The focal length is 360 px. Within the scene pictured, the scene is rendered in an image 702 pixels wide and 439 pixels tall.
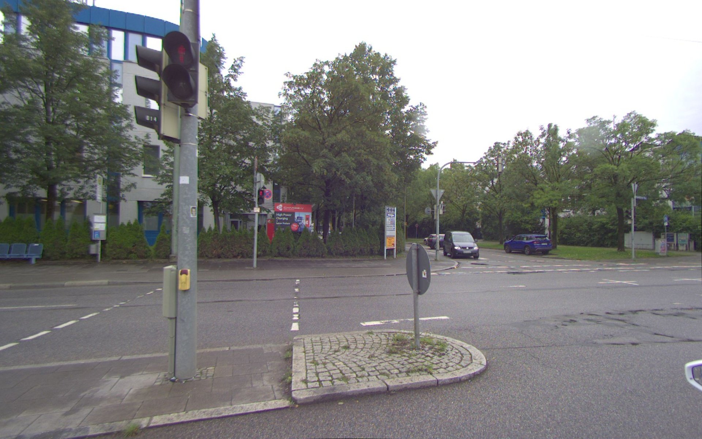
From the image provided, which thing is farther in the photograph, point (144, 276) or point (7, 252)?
point (7, 252)

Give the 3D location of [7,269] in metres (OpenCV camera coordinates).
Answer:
(-11.90, 1.57, 12.38)

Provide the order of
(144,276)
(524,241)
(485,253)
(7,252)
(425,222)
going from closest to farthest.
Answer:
(144,276), (7,252), (485,253), (524,241), (425,222)

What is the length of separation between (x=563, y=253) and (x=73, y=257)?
28.9 metres

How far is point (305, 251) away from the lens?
726 inches

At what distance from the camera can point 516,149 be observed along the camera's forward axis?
30871mm

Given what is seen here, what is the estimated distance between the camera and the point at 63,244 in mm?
14905

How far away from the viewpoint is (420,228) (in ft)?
246

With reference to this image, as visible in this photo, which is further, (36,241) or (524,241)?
(524,241)

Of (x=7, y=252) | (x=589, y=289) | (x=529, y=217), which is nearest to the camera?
(x=589, y=289)

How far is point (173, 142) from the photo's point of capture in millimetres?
3567

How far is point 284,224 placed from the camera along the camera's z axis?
18192 millimetres

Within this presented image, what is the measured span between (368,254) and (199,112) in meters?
15.9

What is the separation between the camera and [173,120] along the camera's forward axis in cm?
355

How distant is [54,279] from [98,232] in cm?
497

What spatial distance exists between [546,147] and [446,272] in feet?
85.4

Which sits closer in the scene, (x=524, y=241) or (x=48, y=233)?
(x=48, y=233)

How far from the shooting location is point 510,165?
104 ft

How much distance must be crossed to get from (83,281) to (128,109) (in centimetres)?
1000

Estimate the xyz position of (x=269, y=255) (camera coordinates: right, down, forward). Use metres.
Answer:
(-4.12, 1.55, 17.57)

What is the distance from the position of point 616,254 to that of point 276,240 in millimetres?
23458

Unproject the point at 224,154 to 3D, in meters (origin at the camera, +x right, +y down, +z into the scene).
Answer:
(-5.89, -2.97, 16.39)

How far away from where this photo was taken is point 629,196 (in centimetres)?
2327
